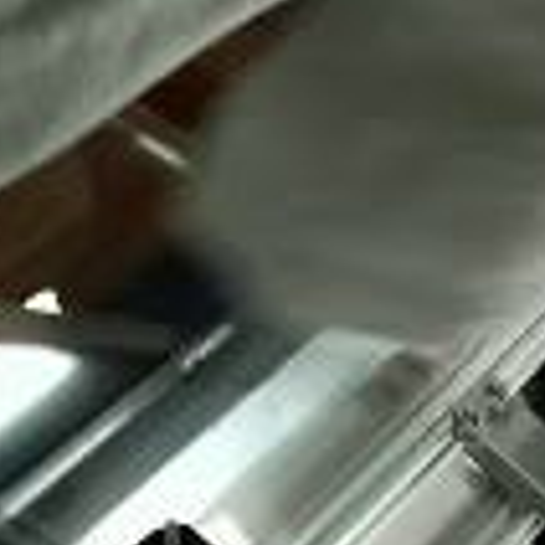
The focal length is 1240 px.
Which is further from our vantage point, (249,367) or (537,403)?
(537,403)

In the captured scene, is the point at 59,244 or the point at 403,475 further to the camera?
the point at 403,475

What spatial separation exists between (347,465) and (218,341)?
121 mm

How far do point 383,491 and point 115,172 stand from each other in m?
0.23

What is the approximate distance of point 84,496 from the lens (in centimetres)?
42.5

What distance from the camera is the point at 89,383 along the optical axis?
16.36 inches

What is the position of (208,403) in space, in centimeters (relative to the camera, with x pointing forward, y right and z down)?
(46.0, -2.4, 4.9)

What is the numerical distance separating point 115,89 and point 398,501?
25.8 cm

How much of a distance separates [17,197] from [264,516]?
0.663ft

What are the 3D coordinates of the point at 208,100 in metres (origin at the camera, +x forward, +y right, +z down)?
(0.415, -0.021, -0.057)

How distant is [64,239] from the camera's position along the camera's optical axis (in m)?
0.39

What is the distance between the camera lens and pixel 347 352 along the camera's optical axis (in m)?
0.51

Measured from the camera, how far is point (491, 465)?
0.56 meters

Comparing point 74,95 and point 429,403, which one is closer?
point 74,95

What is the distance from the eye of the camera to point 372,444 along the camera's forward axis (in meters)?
0.56

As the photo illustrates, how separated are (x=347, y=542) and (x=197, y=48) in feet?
0.79

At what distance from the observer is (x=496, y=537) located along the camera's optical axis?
0.68 meters

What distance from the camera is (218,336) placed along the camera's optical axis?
460 mm

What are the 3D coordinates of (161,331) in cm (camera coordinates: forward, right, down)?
(43.7, -3.9, 2.1)

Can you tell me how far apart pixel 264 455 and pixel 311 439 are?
34mm

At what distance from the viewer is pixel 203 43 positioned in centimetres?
39.9
